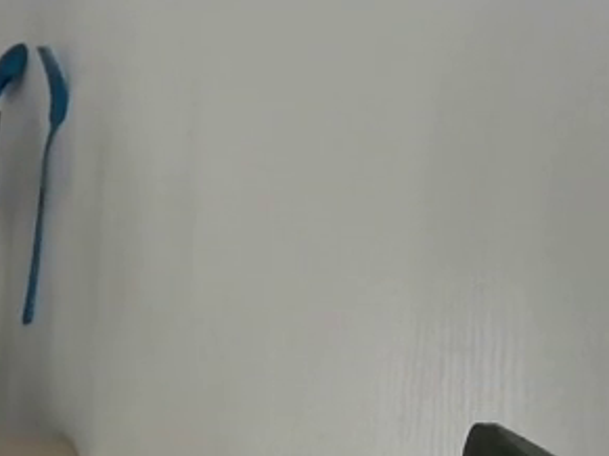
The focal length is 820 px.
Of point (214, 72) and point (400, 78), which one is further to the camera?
point (214, 72)

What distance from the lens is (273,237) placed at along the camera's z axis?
45.7 centimetres

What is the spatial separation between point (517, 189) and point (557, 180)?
0.02 metres

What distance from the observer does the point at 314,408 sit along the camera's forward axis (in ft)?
1.40

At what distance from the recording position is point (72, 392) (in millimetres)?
585

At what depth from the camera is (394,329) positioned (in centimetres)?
39.7

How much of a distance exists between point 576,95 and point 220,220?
21.8cm

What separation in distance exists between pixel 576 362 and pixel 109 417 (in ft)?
1.09

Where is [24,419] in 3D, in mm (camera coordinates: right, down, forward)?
(-224, 153, 629)

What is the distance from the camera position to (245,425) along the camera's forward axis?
1.509ft

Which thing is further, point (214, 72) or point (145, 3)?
point (145, 3)

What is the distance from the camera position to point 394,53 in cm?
41.3

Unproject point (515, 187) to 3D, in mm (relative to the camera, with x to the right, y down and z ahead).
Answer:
(89, -16, 361)

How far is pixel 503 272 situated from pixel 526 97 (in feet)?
0.25

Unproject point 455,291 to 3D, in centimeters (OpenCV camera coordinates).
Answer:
(6.8, 3.0, 37.6)

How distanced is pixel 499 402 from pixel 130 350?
27.2cm

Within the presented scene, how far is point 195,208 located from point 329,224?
109mm

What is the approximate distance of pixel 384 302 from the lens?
402 mm

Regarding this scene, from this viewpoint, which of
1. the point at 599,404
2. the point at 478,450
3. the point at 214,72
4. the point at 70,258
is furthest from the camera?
the point at 70,258

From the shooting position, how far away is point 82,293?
58.4 cm

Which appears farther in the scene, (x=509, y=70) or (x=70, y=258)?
(x=70, y=258)

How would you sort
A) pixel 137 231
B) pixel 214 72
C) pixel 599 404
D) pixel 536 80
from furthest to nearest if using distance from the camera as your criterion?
pixel 137 231 > pixel 214 72 > pixel 536 80 > pixel 599 404

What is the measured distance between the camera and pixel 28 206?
64.5 cm
